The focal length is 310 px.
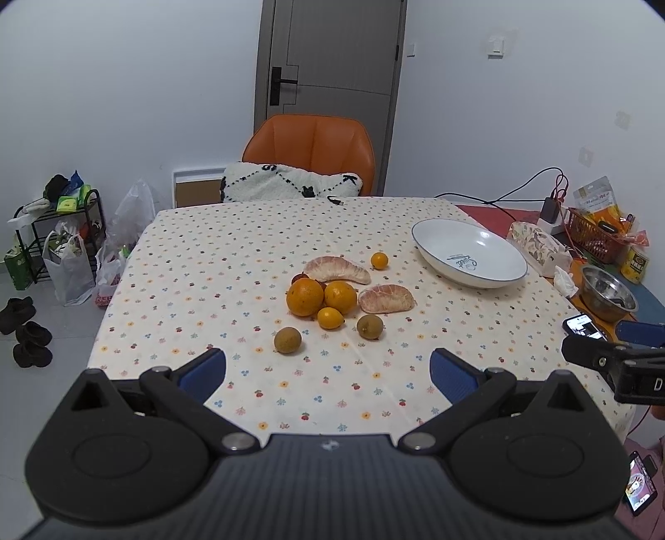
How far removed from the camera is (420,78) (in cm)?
147.6

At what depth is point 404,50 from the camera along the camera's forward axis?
5.078 feet

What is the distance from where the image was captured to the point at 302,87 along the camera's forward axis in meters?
1.57

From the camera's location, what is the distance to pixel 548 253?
0.47m

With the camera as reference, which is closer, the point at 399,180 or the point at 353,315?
the point at 353,315

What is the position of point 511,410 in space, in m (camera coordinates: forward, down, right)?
(0.079, 0.042, 0.058)

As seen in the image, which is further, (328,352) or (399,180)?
(399,180)

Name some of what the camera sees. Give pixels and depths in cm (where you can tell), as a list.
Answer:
- empty white plate (432,248)
- orange chair (309,146): 108.5 cm
- rack (98,203): 148.4 cm
- flowered tablecloth (249,248): 48.0 cm

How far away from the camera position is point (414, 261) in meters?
0.49

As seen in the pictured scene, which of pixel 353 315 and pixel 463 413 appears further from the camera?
pixel 353 315

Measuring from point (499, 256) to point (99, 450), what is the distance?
584 mm

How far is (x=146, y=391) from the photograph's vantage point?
7.8cm

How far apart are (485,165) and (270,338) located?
4.191 ft

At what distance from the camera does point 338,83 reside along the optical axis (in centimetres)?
161.6

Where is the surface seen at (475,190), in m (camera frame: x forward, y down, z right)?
(1.281, -0.404, 0.674)

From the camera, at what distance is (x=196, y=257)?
446 mm

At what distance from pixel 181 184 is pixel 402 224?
1.46 meters

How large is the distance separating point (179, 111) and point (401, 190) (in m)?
1.45
